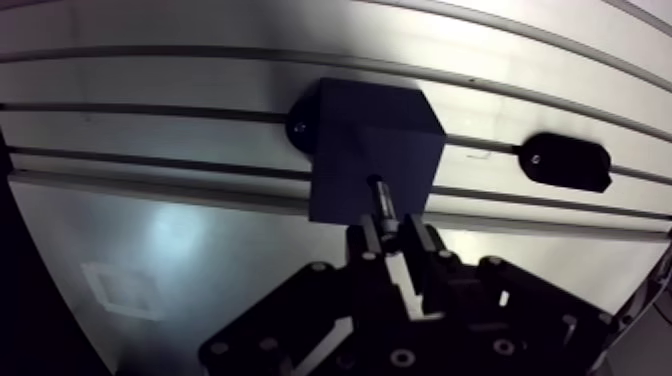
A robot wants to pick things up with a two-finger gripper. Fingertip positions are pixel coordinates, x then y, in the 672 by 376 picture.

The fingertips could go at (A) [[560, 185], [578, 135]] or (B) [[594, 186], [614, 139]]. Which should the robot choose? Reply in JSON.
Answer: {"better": "A", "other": "slips"}

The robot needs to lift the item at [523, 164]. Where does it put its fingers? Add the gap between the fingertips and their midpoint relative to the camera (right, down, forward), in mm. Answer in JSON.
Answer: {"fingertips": [[554, 192], [584, 128]], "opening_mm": 69, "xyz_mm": [219, -27, 287]}

